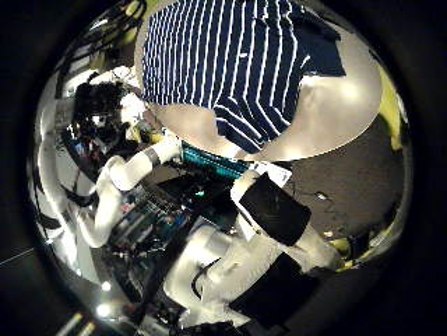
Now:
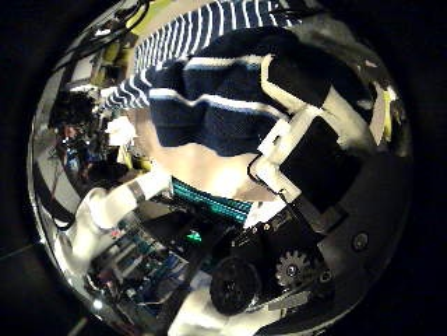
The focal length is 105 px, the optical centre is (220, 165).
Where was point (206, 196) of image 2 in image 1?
[212, 160]
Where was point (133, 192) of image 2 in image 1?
[149, 157]
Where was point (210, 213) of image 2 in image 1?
[214, 175]
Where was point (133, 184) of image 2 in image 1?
[149, 150]
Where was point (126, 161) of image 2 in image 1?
[135, 137]
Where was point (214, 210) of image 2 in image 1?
[218, 173]
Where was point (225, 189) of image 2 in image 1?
[227, 150]
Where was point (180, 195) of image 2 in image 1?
[189, 160]
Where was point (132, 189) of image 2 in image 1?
[148, 155]
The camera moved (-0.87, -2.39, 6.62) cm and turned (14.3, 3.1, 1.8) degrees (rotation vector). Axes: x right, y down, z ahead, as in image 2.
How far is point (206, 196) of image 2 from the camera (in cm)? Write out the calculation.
Match in image 1: (212, 160)
Lens distortion: small
With the camera's turn undone = (212, 160) rotated by (-14.3, -3.1, -1.8) degrees = (206, 187)
Disparity in y = 187 - 196 = -9 px, too small to triangulate
Depth by eye ≈ 37.6 cm
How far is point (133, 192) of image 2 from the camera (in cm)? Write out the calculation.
Match in image 1: (149, 157)
Lens distortion: too large to triangulate
Depth by eye ≈ 28.8 cm
